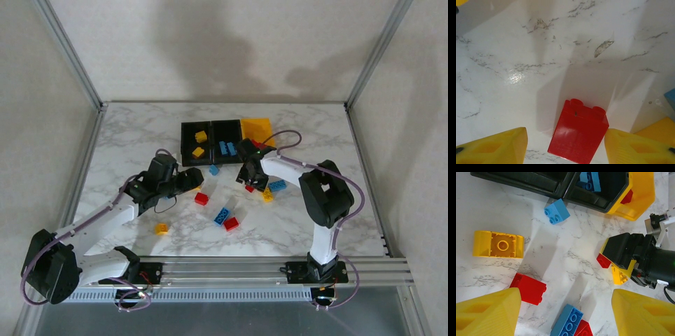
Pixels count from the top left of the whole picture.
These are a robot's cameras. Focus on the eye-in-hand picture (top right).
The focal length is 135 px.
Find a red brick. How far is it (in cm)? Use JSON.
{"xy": [579, 133], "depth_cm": 8.9}
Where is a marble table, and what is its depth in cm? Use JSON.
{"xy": [524, 51], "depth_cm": 9.4}
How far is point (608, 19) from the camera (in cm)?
8.1
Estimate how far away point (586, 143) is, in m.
0.091
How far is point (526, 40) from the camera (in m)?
0.091
